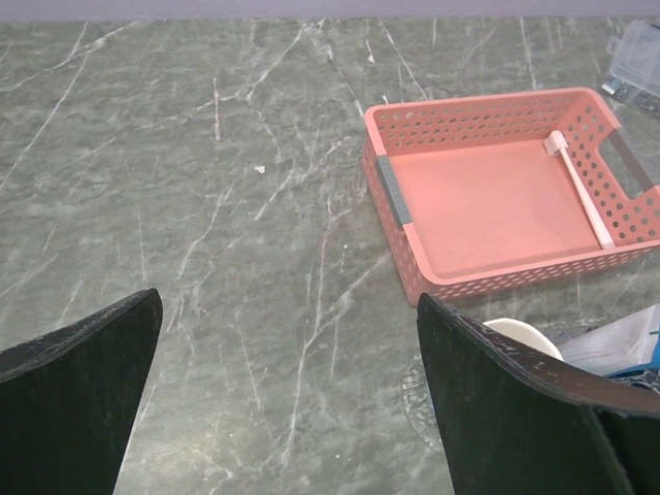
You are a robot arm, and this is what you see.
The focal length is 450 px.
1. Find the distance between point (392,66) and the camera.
25.0 inches
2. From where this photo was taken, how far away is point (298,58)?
24.2 inches
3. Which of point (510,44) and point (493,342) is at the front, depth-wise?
Point (493,342)
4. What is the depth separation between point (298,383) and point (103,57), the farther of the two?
5.9 inches
